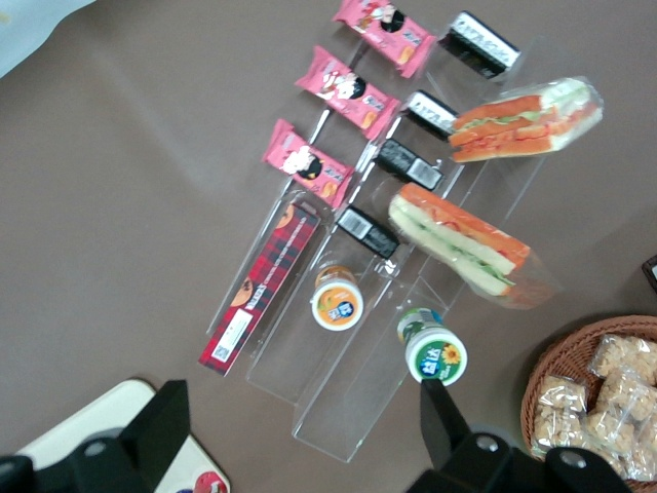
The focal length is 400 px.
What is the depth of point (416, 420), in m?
0.637
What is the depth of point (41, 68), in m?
0.542
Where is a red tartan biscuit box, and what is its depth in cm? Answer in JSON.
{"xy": [298, 225], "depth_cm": 46.6}
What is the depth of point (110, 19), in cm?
52.9
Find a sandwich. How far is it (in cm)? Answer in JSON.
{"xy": [541, 118], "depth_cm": 31.0}
